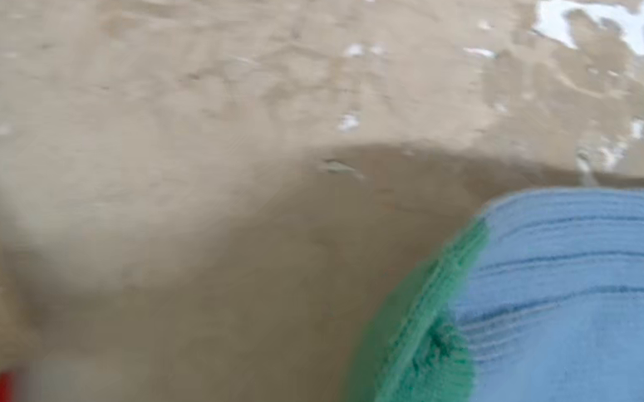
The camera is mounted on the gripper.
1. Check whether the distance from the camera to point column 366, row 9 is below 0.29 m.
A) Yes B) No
A)
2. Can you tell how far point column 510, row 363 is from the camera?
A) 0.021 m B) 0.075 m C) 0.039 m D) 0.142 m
D)
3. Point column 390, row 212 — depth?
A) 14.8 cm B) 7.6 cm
A)
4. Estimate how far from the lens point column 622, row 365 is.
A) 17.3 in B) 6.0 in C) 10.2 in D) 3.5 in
B)
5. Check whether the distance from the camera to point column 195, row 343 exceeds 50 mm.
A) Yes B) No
A)
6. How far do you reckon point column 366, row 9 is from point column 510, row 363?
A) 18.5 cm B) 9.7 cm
B)
